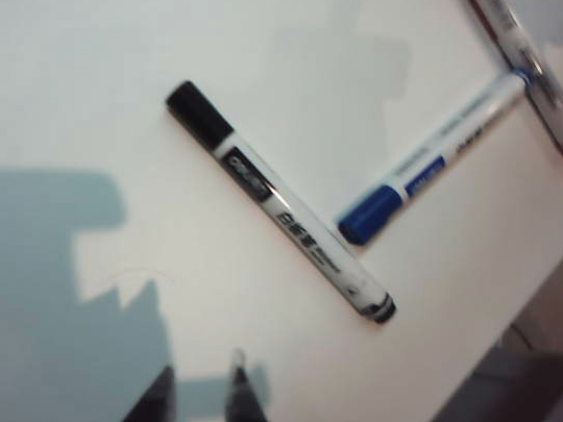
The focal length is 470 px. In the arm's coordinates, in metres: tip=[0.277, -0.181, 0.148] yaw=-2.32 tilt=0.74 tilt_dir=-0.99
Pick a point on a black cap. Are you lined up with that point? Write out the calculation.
Black cap: pixel (189, 105)
Where the gripper would land if lowered vertically: (168, 337)
Offset right in the image: about 0.002 m
Offset up in the image: about 0.100 m
Image right, in the arm's axes = (cos(yaw), sin(yaw)) = (cos(-2.32), sin(-2.32)) = (-0.681, -0.732)
Image up, in the arm's axes = (-sin(yaw), cos(yaw)) = (0.732, -0.681)
Move = offset right * image right + offset up * image up = 0.002 * (-0.681, -0.732) + 0.100 * (0.732, -0.681) = (0.072, -0.070) m
New position = tip + move = (0.277, -0.181) + (0.072, -0.070) = (0.349, -0.251) m
Distance to move = sqrt(0.072^2 + (-0.070)^2) = 0.100 m
Lined up (within 0.02 m)? 0.100 >= 0.02, so no
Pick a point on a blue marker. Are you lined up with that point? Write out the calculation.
Blue marker: pixel (453, 138)
Where the gripper would land if lowered vertically: (168, 337)
Offset right in the image: about 0.137 m
Offset up in the image: about 0.100 m
Image right, in the arm's axes = (cos(yaw), sin(yaw)) = (cos(-2.32), sin(-2.32)) = (-0.681, -0.732)
Image up, in the arm's axes = (-sin(yaw), cos(yaw)) = (0.732, -0.681)
Move = offset right * image right + offset up * image up = 0.137 * (-0.681, -0.732) + 0.100 * (0.732, -0.681) = (-0.020, -0.168) m
New position = tip + move = (0.277, -0.181) + (-0.020, -0.168) = (0.257, -0.349) m
Distance to move = sqrt((-0.020)^2 + (-0.168)^2) = 0.169 m
Lined up (within 0.02 m)? 0.169 >= 0.02, so no
